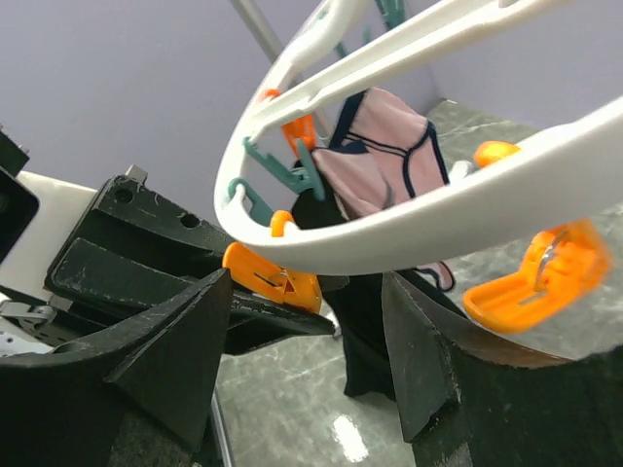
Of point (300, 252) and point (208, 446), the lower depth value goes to point (300, 252).
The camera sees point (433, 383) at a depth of 0.078 meters.
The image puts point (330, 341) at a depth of 0.592 meters.
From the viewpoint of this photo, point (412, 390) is 0.097 meters away.
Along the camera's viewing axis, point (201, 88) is 0.663 meters out.
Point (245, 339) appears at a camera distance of 0.201 meters.
